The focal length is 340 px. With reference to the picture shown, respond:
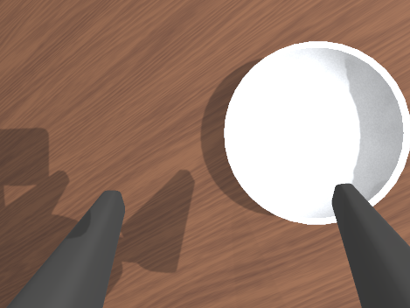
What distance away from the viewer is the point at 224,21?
202mm

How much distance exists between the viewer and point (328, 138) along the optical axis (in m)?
0.173

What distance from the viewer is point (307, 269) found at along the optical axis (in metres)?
0.185

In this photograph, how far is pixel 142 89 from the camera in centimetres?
23.0

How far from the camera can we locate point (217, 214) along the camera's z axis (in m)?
0.208

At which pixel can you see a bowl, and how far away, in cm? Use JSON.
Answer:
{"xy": [316, 130], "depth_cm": 17.6}

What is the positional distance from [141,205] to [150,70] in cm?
9.1

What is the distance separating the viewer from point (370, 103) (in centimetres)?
16.1

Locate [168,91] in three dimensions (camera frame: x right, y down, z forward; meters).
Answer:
(-0.024, -0.041, 0.221)

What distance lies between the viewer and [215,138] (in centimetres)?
20.7

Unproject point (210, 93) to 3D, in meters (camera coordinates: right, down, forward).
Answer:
(0.003, -0.037, 0.207)

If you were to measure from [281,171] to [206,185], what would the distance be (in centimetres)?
4.9

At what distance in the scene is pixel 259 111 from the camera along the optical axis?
0.186 meters

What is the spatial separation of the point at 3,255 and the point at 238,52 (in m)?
0.252
